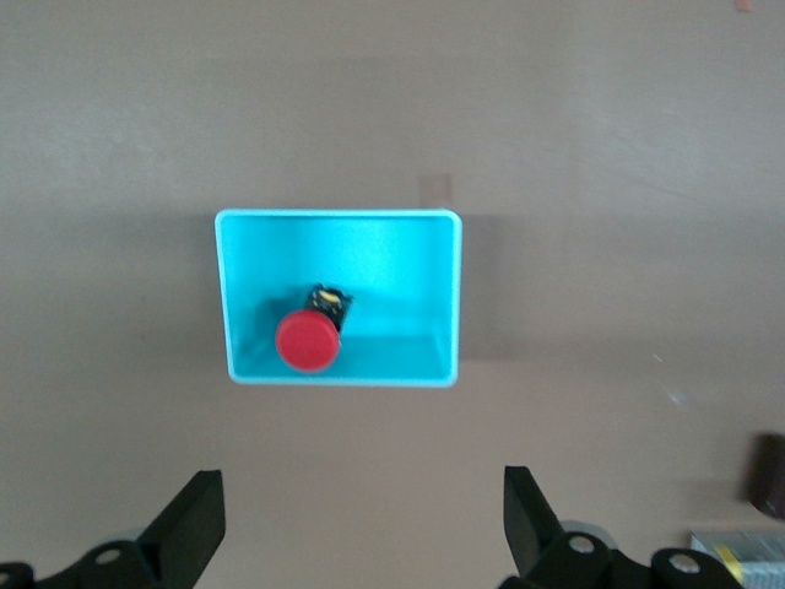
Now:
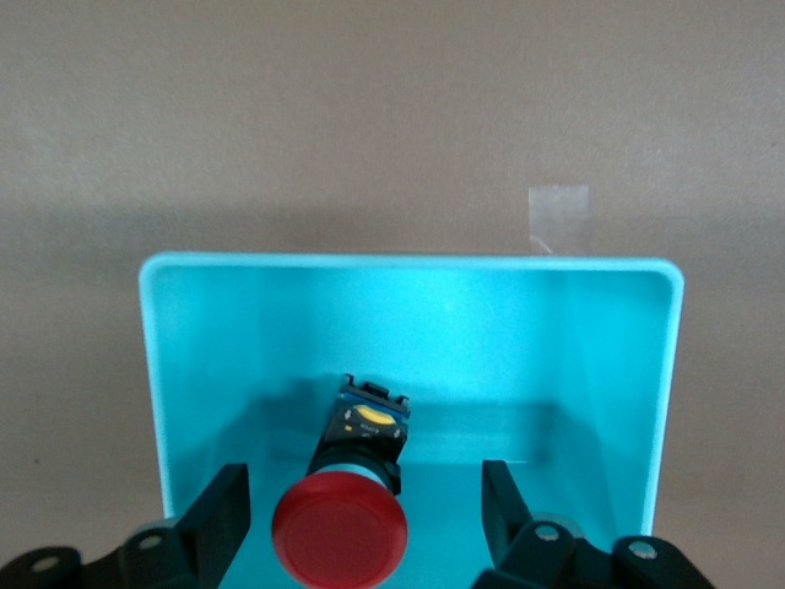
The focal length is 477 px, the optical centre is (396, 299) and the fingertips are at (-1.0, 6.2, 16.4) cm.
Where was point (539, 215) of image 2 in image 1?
[423, 190]
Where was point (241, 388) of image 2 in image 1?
[259, 288]
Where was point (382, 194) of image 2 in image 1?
[335, 181]
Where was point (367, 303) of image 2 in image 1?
[329, 241]
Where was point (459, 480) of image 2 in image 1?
[381, 343]
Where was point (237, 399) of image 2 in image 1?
[258, 295]
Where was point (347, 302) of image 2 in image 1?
[318, 241]
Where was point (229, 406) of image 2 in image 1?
[255, 298]
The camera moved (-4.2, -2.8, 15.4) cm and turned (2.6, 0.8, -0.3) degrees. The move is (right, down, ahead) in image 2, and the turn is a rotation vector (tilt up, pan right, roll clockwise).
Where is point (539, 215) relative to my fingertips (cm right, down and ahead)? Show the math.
Same point in image 1: (423, 190)
Lens distortion: small
Corrected for the turn = (423, 190) rotated by (-2.6, -0.8, 0.3) degrees = (417, 213)
Parallax in x = 417 − 539 = -122 px
Pixels from centre = 417 − 396 = 21 px
Depth = (focal length × move right − pixels from centre × move ahead) / parallax = (477 × (-4.2) − 21 × 15.4) / (-122) = (-2003.4 − 323.4) / (-122) = -2326.8 / (-122) = 19.1 cm
Right of the camera = (x − centre x) × depth / focal length = (539 − 396) × 19.1 / 477 = 5.7 cm
Down from the camera = (y − centre y) × depth / focal length = (215 − 299) × 19.1 / 477 = -3.4 cm
Offset = (right, down, depth) − fingertips = (5.7, -3.4, 19.1) − (-1.0, 6.2, 16.4) = (6.7, -9.6, 2.7) cm
Between the fingers? no
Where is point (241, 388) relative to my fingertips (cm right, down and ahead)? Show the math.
Same point in image 1: (259, 288)
Lens distortion: small
Corrected for the turn = (259, 288) rotated by (-2.6, -0.8, 0.3) degrees = (252, 309)
Parallax in y = 309 − 388 = -79 px
Pixels from centre = 309 − 299 = 10 px
Depth = (focal length × move down − pixels from centre × move ahead) / parallax = (477 × (-2.8) − 10 × 15.4) / (-79) = (-1335.6 − 154) / (-79) = -1489.6 / (-79) = 18.9 cm
Right of the camera = (x − centre x) × depth / focal length = (241 − 396) × 18.9 / 477 = -6.1 cm
Down from the camera = (y − centre y) × depth / focal length = (388 − 299) × 18.9 / 477 = 3.5 cm
Offset = (right, down, depth) − fingertips = (-6.1, 3.5, 18.9) − (-1.0, 6.2, 16.4) = (-5.1, -2.7, 2.5) cm
Between the fingers? no
